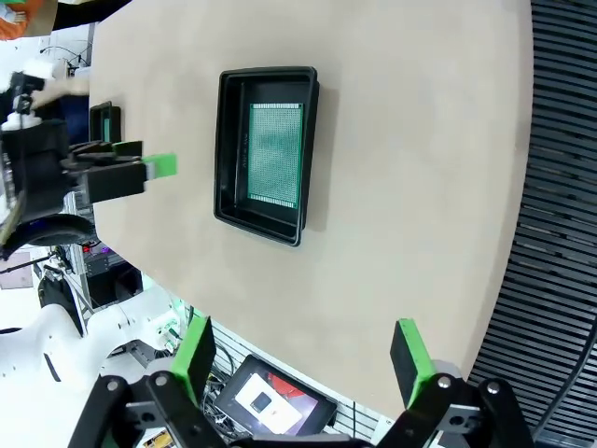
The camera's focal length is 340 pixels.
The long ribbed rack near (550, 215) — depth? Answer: Maybe 0.208 m.
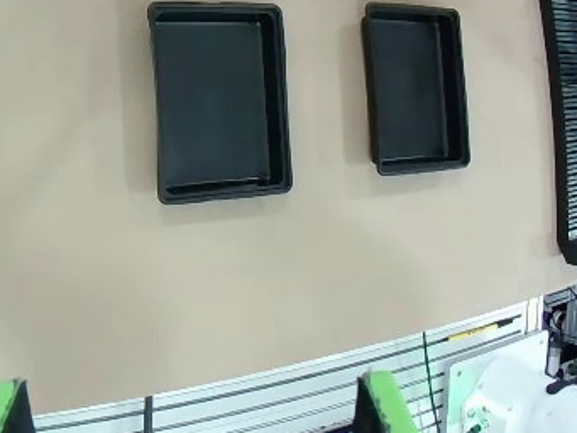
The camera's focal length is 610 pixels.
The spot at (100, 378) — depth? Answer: Maybe 0.576 m.
